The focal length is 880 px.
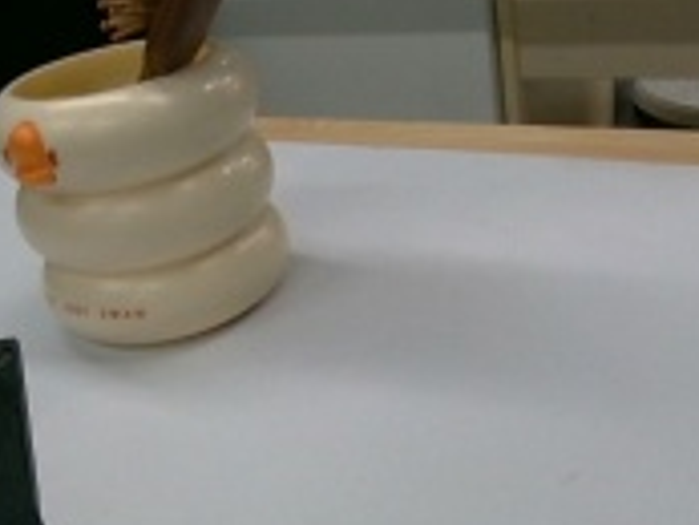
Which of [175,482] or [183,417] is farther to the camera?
[183,417]

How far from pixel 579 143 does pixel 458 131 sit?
0.267 feet

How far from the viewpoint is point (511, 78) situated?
1.556 meters

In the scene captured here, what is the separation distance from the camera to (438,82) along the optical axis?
1.604 metres

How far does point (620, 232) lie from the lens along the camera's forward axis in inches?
14.35

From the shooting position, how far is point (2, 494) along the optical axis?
0.274ft

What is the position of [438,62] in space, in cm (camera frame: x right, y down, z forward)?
(15.8, -35.3, 158.5)

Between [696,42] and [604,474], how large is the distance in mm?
1316

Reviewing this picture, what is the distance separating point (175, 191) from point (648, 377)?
17.4cm

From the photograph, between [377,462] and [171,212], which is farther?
[171,212]

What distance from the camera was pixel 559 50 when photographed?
150.9cm

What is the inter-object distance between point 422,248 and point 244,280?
0.083 meters

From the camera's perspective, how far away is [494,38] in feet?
5.003

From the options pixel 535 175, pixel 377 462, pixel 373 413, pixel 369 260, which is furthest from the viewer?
pixel 535 175

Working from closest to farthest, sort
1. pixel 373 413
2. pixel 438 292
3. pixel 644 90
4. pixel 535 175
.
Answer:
pixel 373 413
pixel 438 292
pixel 535 175
pixel 644 90

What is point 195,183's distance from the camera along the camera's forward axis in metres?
0.323

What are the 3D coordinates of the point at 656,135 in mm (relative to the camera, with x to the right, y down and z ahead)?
(176, -72, 507)

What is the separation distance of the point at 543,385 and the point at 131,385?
0.487 ft

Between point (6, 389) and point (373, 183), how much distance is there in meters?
0.379

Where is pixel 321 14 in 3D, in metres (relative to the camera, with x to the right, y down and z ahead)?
(-0.052, -0.457, 1.653)

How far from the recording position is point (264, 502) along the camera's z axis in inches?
9.92

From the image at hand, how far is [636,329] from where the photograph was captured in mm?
300
